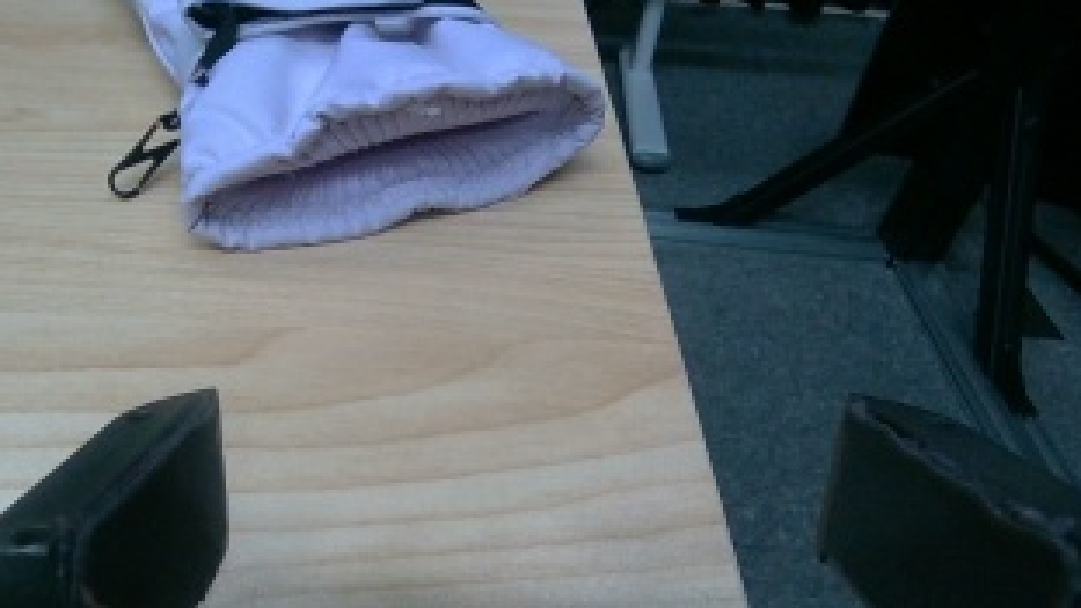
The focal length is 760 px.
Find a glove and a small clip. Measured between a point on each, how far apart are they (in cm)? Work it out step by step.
Glove: pixel (373, 112), depth ≈ 18.3 cm
Small clip: pixel (144, 154), depth ≈ 21.9 cm
Difference in the image plane ≈ 7.0 cm
Depth difference = 21.9 - 18.3 = 3.6 cm
Total distance = √(difference in the image plane² + depth difference²) = √(7.0² + 3.6²) = 7.9 cm
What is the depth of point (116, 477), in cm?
7.1
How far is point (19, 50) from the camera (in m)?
0.269
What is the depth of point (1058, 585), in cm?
6.0
